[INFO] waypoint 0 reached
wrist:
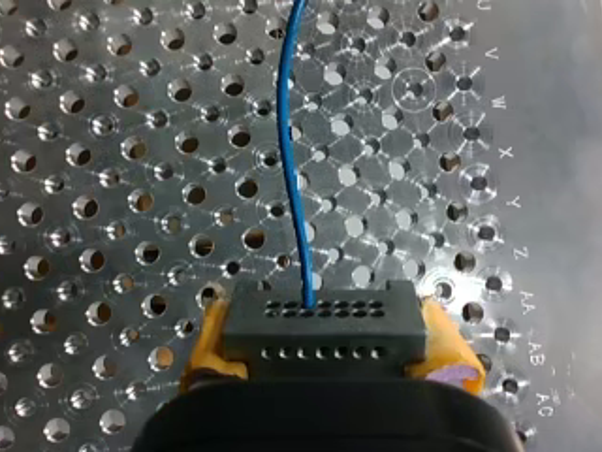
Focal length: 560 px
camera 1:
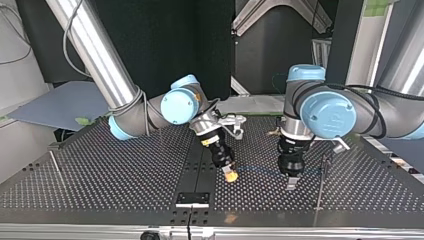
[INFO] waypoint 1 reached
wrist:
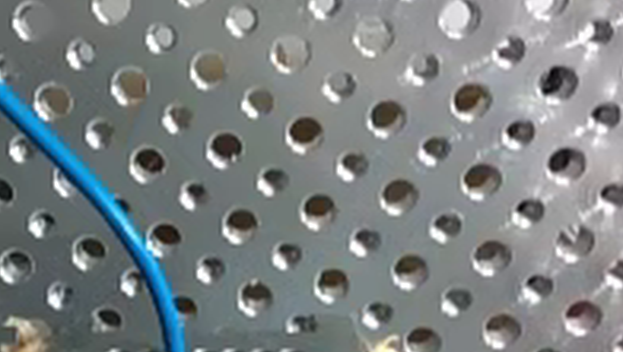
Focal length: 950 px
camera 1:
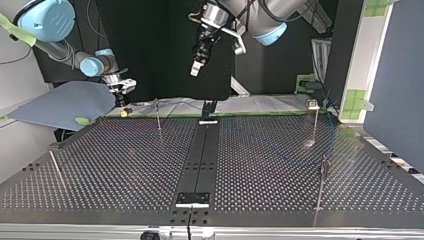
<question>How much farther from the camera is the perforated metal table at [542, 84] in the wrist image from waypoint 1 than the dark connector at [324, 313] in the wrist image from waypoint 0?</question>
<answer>13.1 cm.</answer>
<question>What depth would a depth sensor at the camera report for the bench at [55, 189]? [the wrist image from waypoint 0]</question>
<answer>21.5 cm.</answer>
